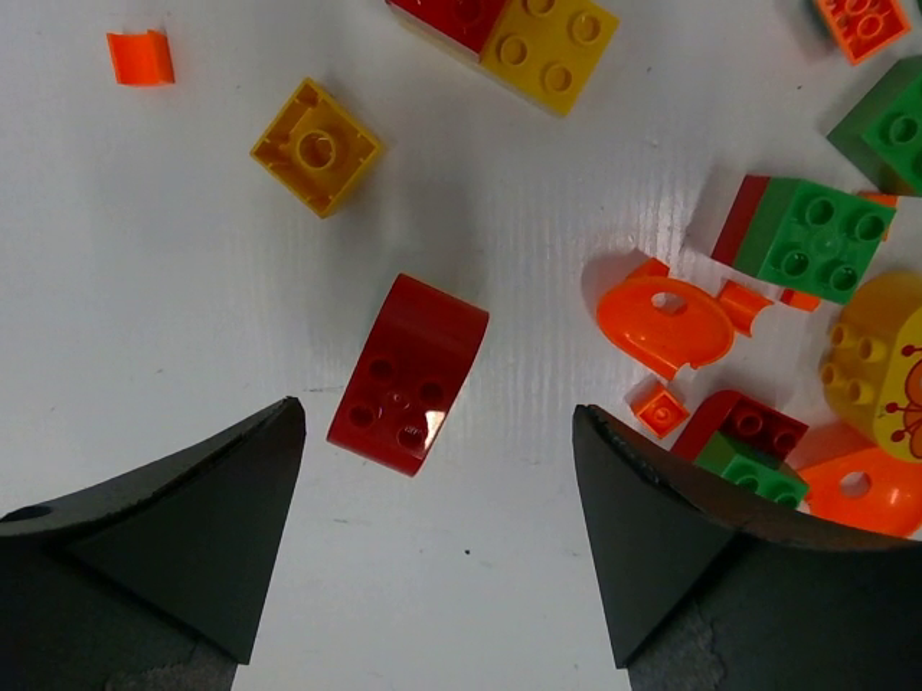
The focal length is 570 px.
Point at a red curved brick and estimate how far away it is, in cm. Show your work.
Position in the image: (408, 370)
Edge pixels: (371, 459), (445, 293)
Size in the image = √((445 - 371)² + (459 - 293)²) = 182 px
Real size ≈ 5.7 cm
Distance from the camera = focal length × real size / size in the image = 570 × 5.7 / 182 = 17.9 cm
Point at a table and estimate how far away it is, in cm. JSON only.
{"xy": [173, 287], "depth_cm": 22.3}
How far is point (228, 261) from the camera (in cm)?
21.8
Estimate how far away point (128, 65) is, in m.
0.193
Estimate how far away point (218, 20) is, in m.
0.192
